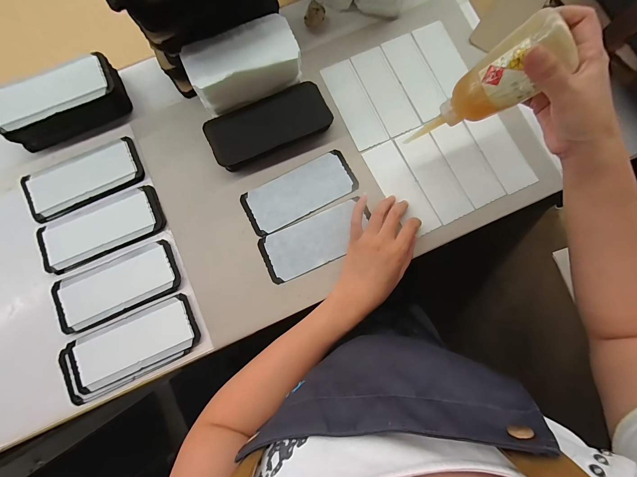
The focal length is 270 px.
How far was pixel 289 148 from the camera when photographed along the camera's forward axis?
0.414m

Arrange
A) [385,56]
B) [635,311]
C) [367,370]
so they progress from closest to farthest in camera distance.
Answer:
[367,370], [635,311], [385,56]

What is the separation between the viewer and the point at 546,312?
0.511 metres

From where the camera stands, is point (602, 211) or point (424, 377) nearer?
point (424, 377)

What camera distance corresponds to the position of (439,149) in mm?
408

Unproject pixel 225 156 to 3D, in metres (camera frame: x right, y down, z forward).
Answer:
(-0.131, -0.116, 0.387)

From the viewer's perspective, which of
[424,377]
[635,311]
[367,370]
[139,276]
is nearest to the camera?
[424,377]

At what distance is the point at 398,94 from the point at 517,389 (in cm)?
39.7

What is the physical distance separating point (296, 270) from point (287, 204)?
9.5cm

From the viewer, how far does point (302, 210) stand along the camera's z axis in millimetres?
394

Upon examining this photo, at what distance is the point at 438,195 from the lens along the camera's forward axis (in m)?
0.399

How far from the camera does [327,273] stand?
0.383 meters

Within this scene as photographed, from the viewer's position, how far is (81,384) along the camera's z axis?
1.140 ft

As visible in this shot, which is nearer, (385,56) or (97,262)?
(97,262)

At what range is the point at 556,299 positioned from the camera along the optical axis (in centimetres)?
48.1

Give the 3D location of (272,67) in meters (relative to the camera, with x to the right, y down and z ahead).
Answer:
(-0.059, -0.221, 0.355)

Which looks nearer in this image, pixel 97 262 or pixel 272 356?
pixel 272 356

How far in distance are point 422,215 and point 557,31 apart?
0.222 metres

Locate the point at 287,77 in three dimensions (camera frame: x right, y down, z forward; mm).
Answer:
(-43, -223, 378)

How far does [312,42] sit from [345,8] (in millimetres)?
80

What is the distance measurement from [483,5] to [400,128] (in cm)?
24.9

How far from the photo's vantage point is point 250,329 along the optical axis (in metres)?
0.372

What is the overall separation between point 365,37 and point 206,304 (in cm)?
47.3
